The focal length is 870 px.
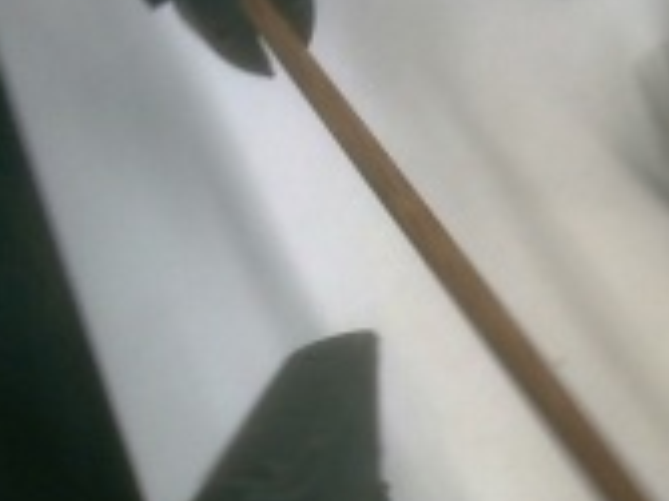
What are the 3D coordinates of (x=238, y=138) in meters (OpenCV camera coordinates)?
(-0.024, -0.029, 0.244)

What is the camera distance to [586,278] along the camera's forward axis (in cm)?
21.0

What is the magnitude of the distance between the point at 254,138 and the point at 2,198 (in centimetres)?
11.5

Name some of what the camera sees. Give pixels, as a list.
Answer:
- brown wooden chopstick [466, 282]

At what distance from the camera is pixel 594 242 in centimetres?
21.4

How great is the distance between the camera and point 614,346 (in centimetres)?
20.0

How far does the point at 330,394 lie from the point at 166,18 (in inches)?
7.94

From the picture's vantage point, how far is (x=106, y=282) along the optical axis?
231 millimetres

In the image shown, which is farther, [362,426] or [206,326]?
[206,326]

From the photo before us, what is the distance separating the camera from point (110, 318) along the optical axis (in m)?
0.226

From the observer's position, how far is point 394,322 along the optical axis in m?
0.213

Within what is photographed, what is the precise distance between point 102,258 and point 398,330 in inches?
3.07

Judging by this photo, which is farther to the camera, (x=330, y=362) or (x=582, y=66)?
(x=582, y=66)

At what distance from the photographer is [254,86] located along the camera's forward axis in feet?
0.821

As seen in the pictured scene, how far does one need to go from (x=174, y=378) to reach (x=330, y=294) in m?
0.042

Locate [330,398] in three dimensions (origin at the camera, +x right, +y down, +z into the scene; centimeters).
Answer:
(0.0, 1.4, 8.4)

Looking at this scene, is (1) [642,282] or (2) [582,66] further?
(2) [582,66]

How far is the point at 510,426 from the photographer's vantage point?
0.644 ft
